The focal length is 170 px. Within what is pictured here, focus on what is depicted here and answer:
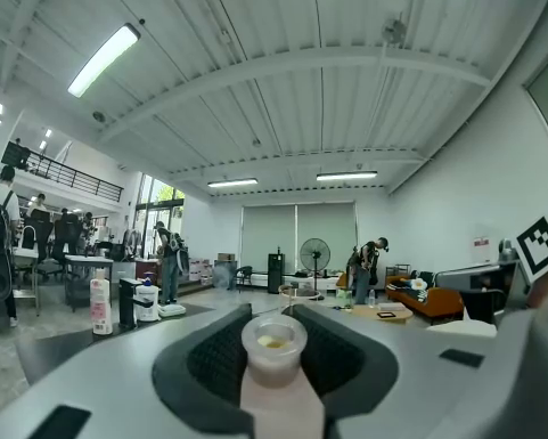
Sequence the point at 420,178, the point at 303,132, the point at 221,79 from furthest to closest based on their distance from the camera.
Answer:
the point at 420,178, the point at 303,132, the point at 221,79

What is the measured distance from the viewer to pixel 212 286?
16.878 feet

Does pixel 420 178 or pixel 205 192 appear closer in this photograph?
pixel 420 178

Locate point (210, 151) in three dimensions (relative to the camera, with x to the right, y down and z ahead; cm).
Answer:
(-133.0, -143.1, 332.9)

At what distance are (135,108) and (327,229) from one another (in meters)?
5.577

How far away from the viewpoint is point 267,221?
5.917 meters

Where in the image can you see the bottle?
(279, 409)

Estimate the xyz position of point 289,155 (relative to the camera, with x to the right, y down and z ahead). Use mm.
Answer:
(339, -1350, 3501)

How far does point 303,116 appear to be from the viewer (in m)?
2.378

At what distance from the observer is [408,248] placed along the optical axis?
13.101 feet

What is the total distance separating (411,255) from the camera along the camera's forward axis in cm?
380.3

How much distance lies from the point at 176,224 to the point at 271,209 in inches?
144.20

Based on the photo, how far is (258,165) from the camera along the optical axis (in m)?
3.676

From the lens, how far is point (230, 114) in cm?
234.0

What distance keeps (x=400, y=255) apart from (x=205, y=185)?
6.348 meters

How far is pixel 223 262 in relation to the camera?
17.078 ft

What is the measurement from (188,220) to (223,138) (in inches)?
173.40

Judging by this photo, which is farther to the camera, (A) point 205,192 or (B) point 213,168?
(A) point 205,192
